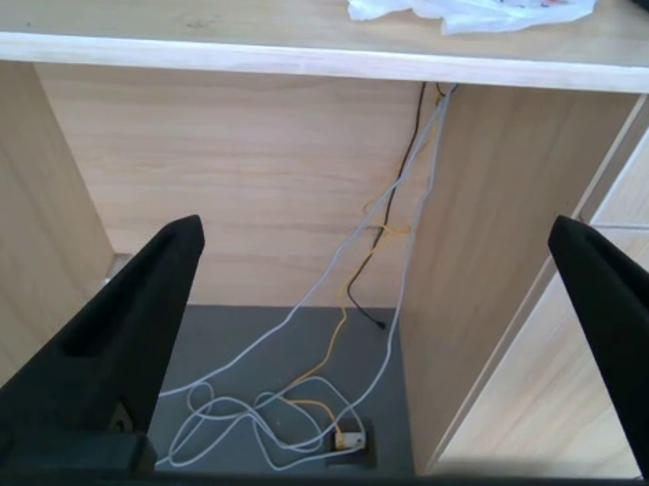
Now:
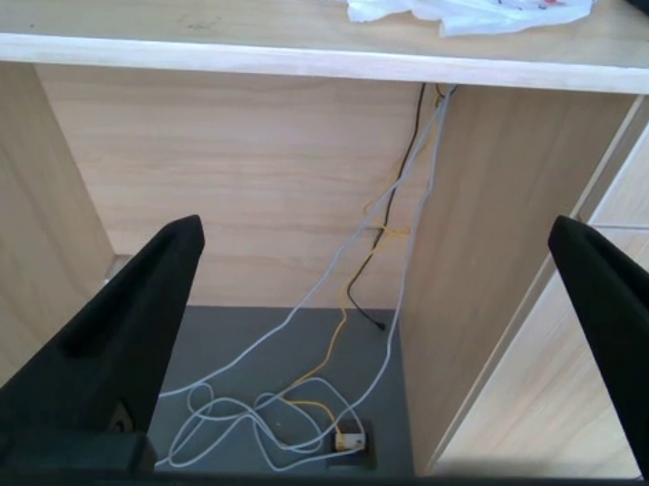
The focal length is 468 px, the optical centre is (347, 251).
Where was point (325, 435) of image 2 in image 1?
[325, 434]
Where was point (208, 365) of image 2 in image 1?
[208, 364]
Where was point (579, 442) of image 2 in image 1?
[580, 442]
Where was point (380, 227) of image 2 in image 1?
[381, 226]
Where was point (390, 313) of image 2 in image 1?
[391, 312]
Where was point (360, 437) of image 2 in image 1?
[360, 436]
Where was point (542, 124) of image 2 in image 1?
[543, 123]
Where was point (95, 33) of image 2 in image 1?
[93, 32]
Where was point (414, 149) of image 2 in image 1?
[414, 148]
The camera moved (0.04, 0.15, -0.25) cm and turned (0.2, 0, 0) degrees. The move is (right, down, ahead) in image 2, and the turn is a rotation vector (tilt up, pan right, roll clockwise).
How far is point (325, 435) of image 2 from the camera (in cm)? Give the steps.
Match in image 1: (325, 434)
Lens distortion: small
Without the rotation = (325, 434) rotated by (-0.2, 0, 0) degrees = (325, 436)
Parallax in y = 436 - 435 = 1 px, too small to triangulate
Depth by eye ≈ 109.9 cm
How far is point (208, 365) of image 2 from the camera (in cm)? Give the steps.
Match in image 1: (208, 364)
Lens distortion: small
Without the rotation = (208, 364) rotated by (-0.2, 0, 0) degrees = (208, 366)
Parallax in y = 366 - 365 = 1 px, too small to triangulate
Depth by eye ≈ 119.7 cm
